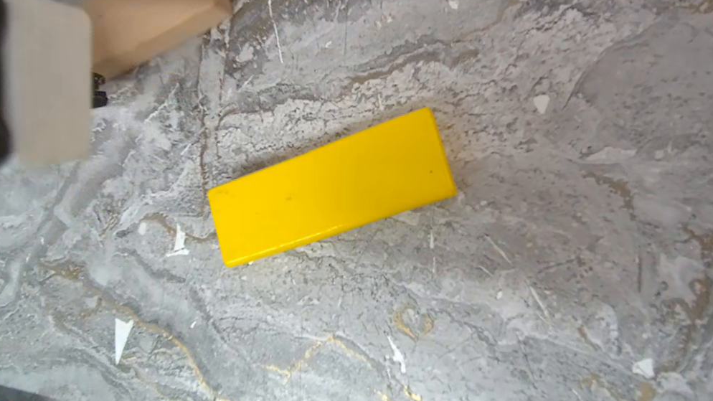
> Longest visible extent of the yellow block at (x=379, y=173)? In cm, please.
about 9.1 centimetres
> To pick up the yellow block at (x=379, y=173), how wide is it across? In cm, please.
about 3.0 centimetres
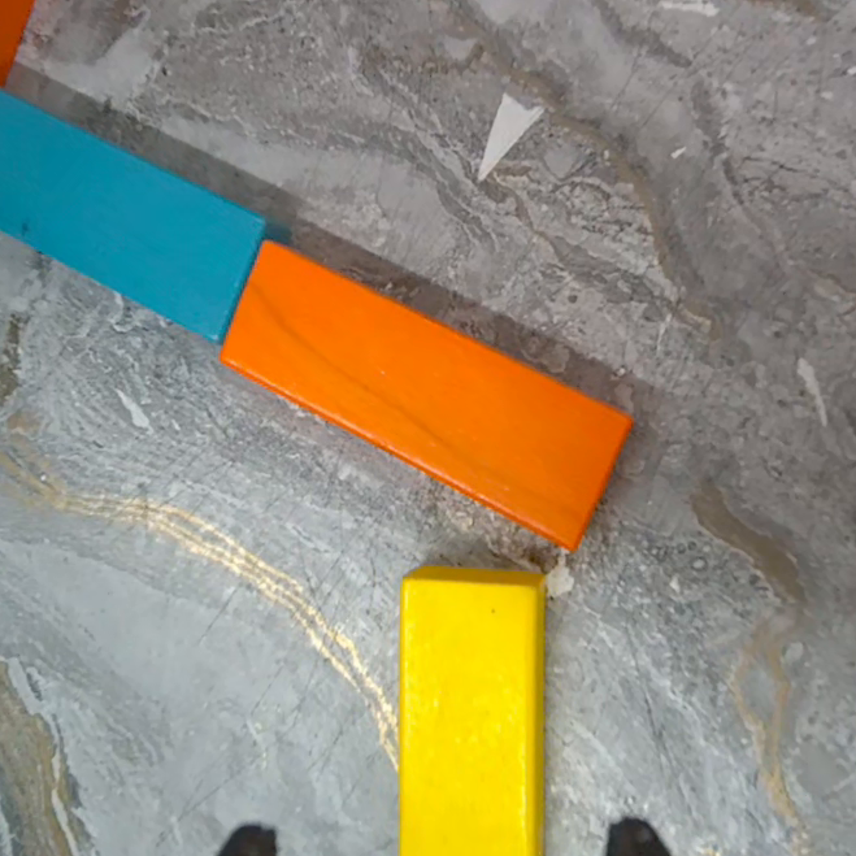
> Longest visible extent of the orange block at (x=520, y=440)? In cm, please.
about 8.9 centimetres
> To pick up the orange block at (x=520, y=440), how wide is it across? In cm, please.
about 2.8 centimetres
